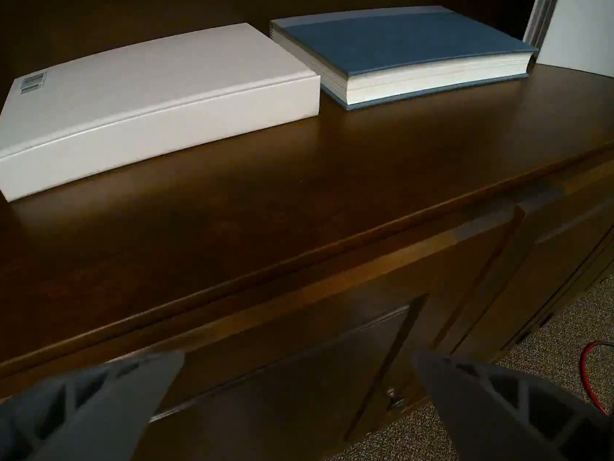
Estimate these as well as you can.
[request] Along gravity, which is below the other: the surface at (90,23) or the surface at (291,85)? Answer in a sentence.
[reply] It's the surface at (291,85).
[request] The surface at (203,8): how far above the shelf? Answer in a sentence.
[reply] It's 5.1 centimeters up.
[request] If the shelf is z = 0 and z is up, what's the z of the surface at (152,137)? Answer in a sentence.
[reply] It's 1.6 centimeters up.
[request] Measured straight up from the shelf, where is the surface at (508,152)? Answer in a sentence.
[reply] Its height is 0.0 centimeters.
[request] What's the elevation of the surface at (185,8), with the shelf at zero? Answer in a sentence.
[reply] It's 5.4 centimeters up.
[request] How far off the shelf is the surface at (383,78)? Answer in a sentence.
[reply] Its height is 2.2 centimeters.
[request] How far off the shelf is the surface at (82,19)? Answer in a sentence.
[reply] Its height is 6.4 centimeters.
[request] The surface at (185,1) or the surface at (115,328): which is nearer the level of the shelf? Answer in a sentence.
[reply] It's the surface at (115,328).
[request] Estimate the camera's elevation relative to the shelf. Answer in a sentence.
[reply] It's 14.8 centimeters up.
